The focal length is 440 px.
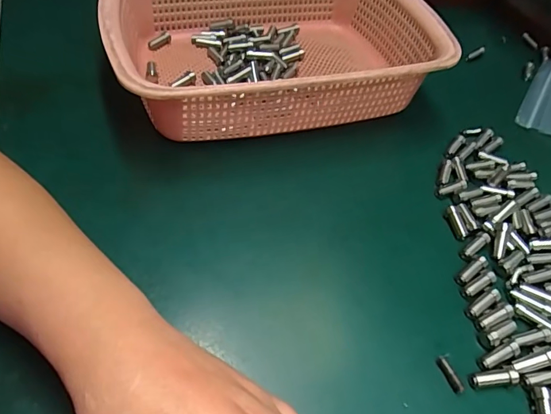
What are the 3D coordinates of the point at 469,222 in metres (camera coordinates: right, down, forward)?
(0.151, 0.011, 0.342)

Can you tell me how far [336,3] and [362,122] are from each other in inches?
7.22

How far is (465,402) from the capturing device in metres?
0.261

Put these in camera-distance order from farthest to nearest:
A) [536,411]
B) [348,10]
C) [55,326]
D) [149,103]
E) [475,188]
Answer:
[348,10], [475,188], [149,103], [536,411], [55,326]

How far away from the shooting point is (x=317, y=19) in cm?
50.5

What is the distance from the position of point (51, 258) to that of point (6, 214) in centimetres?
3.9

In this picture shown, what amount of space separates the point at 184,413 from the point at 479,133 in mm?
371

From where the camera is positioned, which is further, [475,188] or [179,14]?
[179,14]

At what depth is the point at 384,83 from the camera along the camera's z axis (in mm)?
359

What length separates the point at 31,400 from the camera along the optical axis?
230mm

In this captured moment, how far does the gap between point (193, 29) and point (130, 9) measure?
0.074 m

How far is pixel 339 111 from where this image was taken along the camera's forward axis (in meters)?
0.375

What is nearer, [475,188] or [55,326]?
[55,326]

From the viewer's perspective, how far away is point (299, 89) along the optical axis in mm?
331

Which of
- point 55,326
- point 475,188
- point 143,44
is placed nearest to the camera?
point 55,326

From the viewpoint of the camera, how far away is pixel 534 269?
322 millimetres

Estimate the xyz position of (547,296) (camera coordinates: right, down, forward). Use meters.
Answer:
(0.187, 0.061, 0.306)

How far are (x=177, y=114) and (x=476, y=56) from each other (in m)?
0.382

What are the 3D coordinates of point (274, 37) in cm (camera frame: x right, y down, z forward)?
(-0.1, -19.1, 48.1)

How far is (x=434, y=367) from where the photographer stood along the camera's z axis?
0.272 meters

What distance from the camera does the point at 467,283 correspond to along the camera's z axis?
307mm

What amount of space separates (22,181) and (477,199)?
0.333m

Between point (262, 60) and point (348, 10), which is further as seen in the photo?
point (348, 10)
